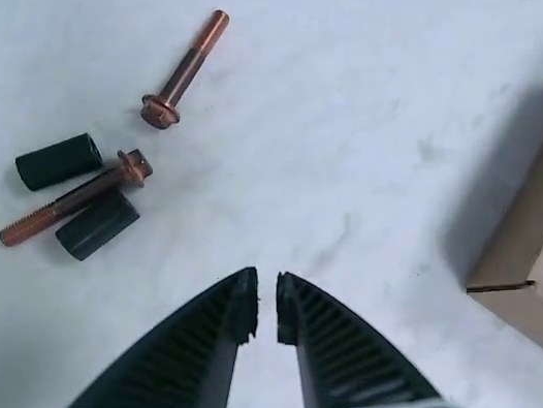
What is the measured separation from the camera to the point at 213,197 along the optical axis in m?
0.235

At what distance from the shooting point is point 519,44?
10.32 inches

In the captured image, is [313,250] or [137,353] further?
[313,250]

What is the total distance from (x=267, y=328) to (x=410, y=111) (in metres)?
0.137

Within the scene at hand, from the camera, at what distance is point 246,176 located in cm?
23.8

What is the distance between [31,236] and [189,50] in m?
0.118

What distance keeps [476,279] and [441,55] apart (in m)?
0.125

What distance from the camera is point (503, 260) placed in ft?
0.698

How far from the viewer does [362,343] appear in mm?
100

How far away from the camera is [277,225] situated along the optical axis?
0.763ft

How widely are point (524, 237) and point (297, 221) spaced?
0.106 meters

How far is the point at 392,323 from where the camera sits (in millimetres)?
224

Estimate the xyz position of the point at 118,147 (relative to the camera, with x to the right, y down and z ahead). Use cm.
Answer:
(-7.7, -2.9, 24.0)

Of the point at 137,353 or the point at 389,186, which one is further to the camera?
the point at 389,186

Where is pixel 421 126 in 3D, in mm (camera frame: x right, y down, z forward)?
(81, -42, 248)

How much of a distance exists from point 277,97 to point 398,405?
192mm

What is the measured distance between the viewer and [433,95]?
0.829ft

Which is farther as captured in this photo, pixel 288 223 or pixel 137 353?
pixel 288 223

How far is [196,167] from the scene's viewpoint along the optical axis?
9.40 inches

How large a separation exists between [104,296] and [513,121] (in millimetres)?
230

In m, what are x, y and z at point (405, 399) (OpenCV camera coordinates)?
(0.024, 0.035, 0.082)
